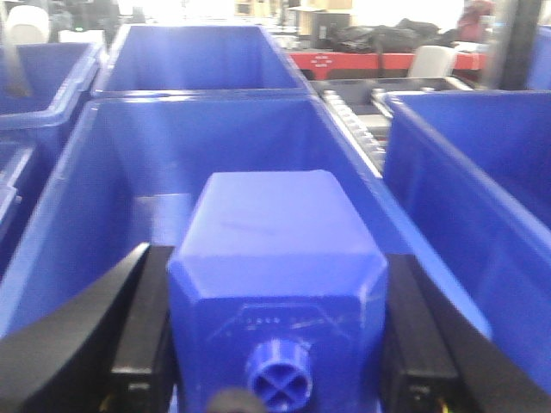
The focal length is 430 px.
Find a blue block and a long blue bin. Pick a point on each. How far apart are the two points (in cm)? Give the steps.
Blue block: at (280, 259), depth ≈ 8.3 cm
Long blue bin: at (113, 172), depth ≈ 63.3 cm
Difference across the image ≈ 23.1 cm
Depth difference = 63.3 - 8.3 = 55.0 cm
Distance = √(difference across the image² + depth difference²) = √(23.1² + 55.0²) = 59.7 cm
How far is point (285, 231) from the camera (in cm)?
9.3
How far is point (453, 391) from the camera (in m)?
0.072
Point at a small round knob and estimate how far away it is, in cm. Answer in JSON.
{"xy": [277, 382], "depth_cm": 8.1}
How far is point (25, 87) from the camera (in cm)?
73.4
